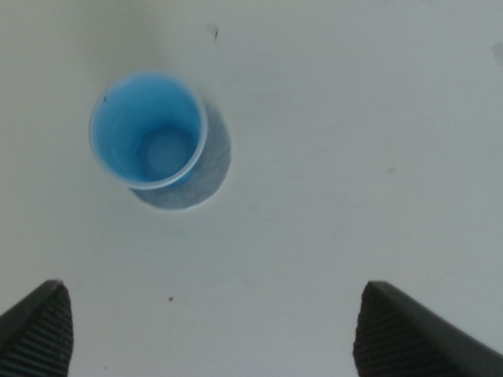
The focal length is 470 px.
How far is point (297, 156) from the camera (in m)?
0.360
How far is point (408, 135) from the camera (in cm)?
35.3
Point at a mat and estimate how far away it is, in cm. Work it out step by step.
Location: (209, 171)
Opposite edges: (159, 208), (225, 125)
Span in pixels = √((225 - 159)² + (208 - 125)²) = 106 px
Physical span ≈ 8.2 cm
Depth = focal length × physical span / span in pixels = 470 × 8.2 / 106 = 36.4 cm
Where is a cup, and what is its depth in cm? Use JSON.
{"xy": [148, 128], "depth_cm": 36.2}
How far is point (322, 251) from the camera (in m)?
0.346
